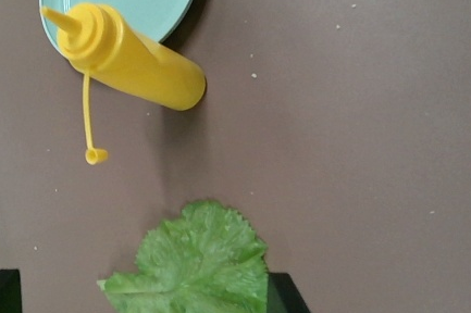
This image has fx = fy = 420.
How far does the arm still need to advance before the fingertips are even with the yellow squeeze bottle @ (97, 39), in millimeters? The yellow squeeze bottle @ (97, 39) is 106 mm ahead.
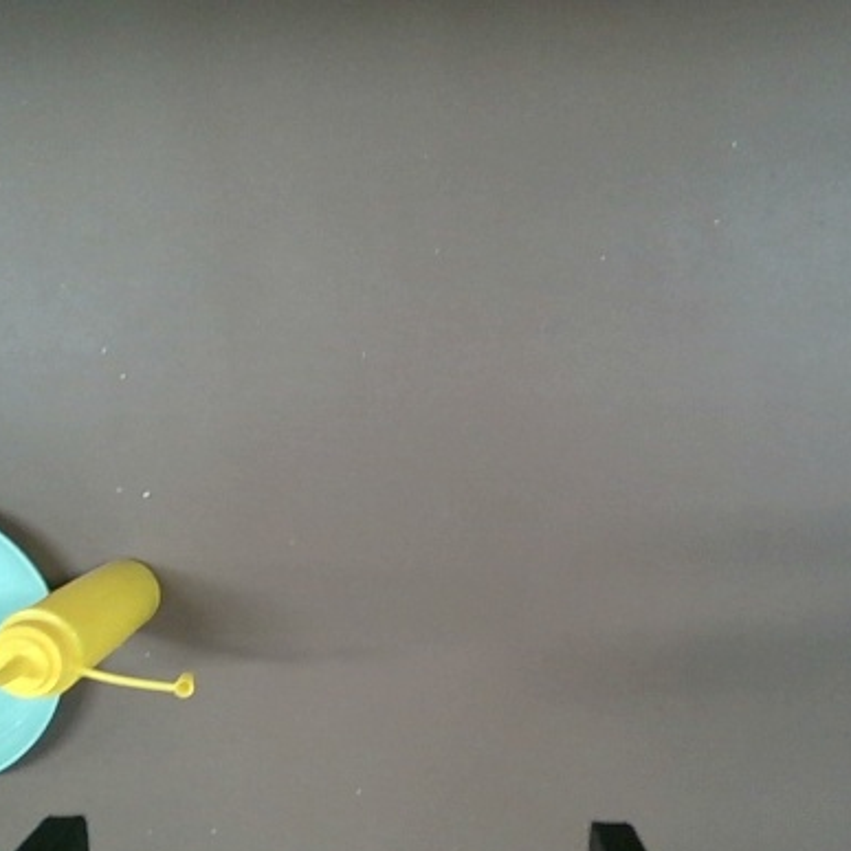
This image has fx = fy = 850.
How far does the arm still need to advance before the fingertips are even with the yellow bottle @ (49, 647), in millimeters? The yellow bottle @ (49, 647) is 259 mm ahead.
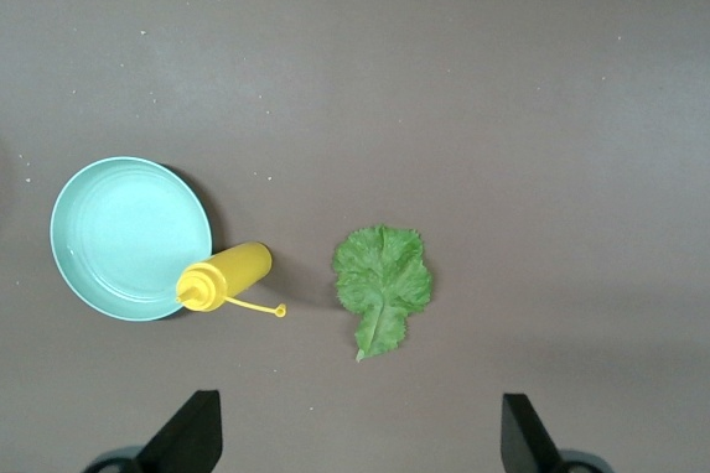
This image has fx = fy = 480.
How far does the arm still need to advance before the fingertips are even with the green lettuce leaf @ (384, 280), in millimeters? The green lettuce leaf @ (384, 280) is 402 mm ahead.
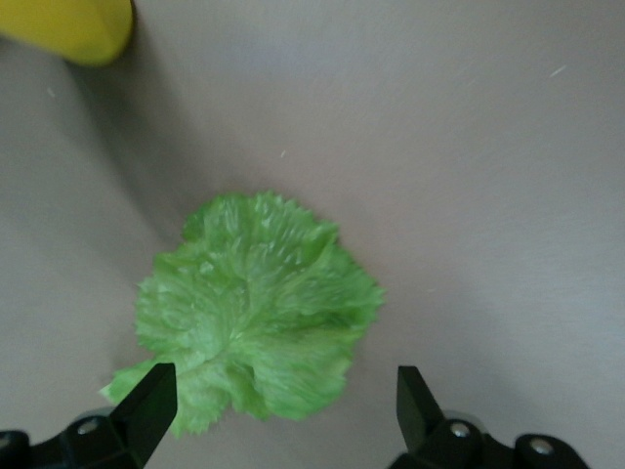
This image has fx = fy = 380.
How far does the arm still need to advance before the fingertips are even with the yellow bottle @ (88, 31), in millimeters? The yellow bottle @ (88, 31) is 15 mm ahead.
